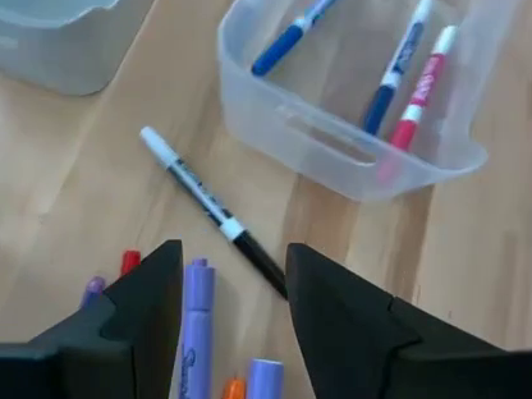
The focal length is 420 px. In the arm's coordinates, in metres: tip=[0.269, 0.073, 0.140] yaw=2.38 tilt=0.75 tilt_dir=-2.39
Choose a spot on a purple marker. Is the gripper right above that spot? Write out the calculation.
Purple marker: pixel (198, 334)
Going straight down, the gripper lands at: (212, 317)
Gap right in the image ≈ -0.008 m
Gap up in the image ≈ -0.009 m
Image right, in the arm's axes = (cos(yaw), sin(yaw)) = (cos(2.38), sin(2.38)) = (-0.724, 0.690)
Image up, in the arm's axes = (-sin(yaw), cos(yaw)) = (-0.690, -0.724)
Move = gap right × image right + gap up × image up = -0.008 × (-0.724, 0.690) + (-0.009) × (-0.690, -0.724) = (0.012, 0.001) m
New position = tip + move = (0.269, 0.073) + (0.012, 0.001) = (0.281, 0.074) m
Length of the move = √(0.012² + 0.001²) = 0.012 m
Lined up (within 0.02 m)? 0.012 < 0.02, so yes
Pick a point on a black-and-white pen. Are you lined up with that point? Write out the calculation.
Black-and-white pen: pixel (209, 207)
Going straight down, the gripper lands at: (212, 317)
Gap right in the image ≈ -0.002 m
Gap up in the image ≈ 0.063 m
Image right, in the arm's axes = (cos(yaw), sin(yaw)) = (cos(2.38), sin(2.38)) = (-0.724, 0.690)
Image up, in the arm's axes = (-sin(yaw), cos(yaw)) = (-0.690, -0.724)
Move = gap right × image right + gap up × image up = -0.002 × (-0.724, 0.690) + 0.063 × (-0.690, -0.724) = (-0.042, -0.047) m
New position = tip + move = (0.269, 0.073) + (-0.042, -0.047) = (0.227, 0.026) m
Length of the move = √((-0.042)² + (-0.047)²) = 0.063 m
Lined up (within 0.02 m)? 0.063 ≥ 0.02, so no
